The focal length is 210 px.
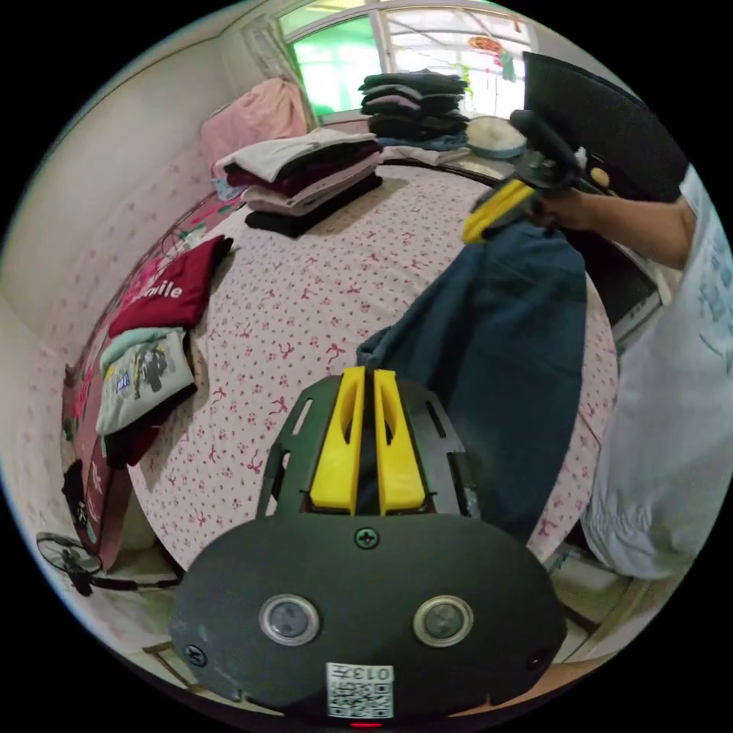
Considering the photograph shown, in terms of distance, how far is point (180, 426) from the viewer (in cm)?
35.0

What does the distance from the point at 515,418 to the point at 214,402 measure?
0.518m

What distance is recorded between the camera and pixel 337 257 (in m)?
0.455

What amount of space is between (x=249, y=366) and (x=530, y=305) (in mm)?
524

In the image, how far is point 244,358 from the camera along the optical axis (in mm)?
386

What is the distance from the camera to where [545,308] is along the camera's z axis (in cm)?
29.0

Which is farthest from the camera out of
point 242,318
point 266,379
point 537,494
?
point 242,318

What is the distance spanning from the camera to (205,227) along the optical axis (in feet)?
3.441

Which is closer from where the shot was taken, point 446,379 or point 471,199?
point 446,379

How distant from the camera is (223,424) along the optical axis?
339mm

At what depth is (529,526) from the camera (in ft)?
0.659

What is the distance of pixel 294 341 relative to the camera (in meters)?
0.381

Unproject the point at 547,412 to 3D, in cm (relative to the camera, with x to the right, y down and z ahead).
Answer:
(25.0, 5.6, 23.7)

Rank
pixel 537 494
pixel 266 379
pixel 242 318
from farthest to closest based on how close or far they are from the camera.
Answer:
pixel 242 318 > pixel 266 379 > pixel 537 494

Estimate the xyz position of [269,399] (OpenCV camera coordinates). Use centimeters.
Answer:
(-17.0, 4.6, 34.4)

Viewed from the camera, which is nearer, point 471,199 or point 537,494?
point 537,494

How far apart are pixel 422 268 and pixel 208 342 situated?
508 millimetres

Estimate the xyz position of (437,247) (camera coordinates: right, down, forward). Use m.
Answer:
(0.155, -0.287, 0.428)

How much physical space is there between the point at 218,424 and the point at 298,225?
536 mm

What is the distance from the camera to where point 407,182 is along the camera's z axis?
59.8cm

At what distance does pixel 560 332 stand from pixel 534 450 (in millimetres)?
198

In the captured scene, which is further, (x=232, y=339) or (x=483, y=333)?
(x=232, y=339)

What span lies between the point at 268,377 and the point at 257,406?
0.055 m
